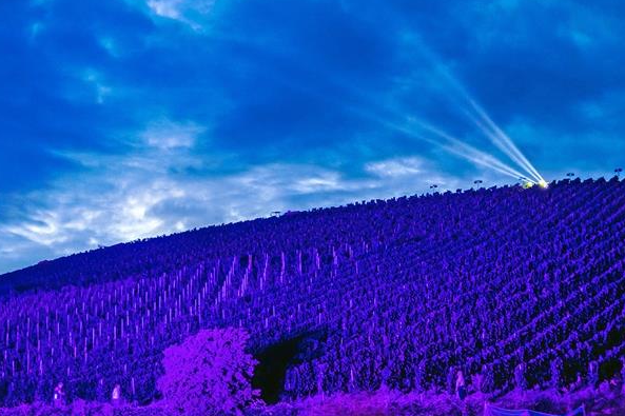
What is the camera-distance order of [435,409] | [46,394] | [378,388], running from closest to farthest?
[435,409] < [378,388] < [46,394]

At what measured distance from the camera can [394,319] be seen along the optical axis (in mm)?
66998

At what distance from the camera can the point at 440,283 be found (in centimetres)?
7106

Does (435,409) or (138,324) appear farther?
(138,324)

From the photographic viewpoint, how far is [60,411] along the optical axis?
58.7 m

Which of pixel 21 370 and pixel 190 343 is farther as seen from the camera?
pixel 21 370

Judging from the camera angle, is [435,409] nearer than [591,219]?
Yes

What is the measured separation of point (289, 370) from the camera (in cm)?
6420

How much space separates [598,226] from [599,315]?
15.4 m

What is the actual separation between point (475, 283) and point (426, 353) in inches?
357

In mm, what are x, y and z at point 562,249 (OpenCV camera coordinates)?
(14380, 2368, 72192)

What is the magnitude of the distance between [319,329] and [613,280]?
52.6ft

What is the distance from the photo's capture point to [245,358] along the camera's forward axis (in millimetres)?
60585

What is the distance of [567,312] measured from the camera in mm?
62057

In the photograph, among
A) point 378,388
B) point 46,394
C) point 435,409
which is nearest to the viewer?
point 435,409

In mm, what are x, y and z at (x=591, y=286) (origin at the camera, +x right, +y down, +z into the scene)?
(14382, 4073, 64453)

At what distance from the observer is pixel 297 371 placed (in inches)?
2503

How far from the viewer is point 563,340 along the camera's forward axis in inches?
2316

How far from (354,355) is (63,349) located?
2082 centimetres

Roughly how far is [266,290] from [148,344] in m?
9.39

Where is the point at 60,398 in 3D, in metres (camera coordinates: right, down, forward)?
(-13.17, 10.01, 66.99)

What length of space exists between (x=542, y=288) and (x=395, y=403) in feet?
62.7

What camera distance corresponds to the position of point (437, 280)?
71760 millimetres
